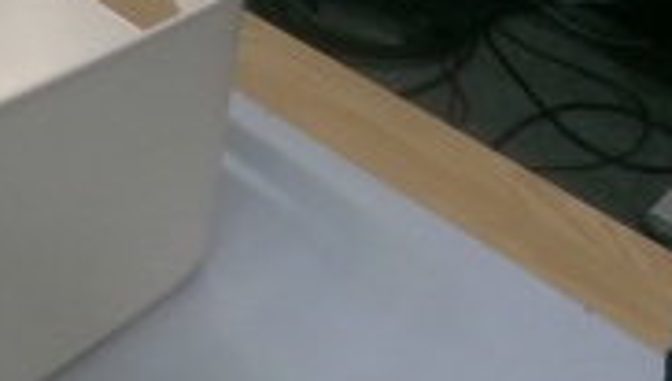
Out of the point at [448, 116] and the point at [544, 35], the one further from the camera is the point at [544, 35].
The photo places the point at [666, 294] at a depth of 43.6 cm.
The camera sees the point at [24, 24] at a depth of 37.6 cm.
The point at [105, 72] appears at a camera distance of 22.2 cm.
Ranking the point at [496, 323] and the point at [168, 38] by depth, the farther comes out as the point at [496, 323].
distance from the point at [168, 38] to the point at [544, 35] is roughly 175.1 cm
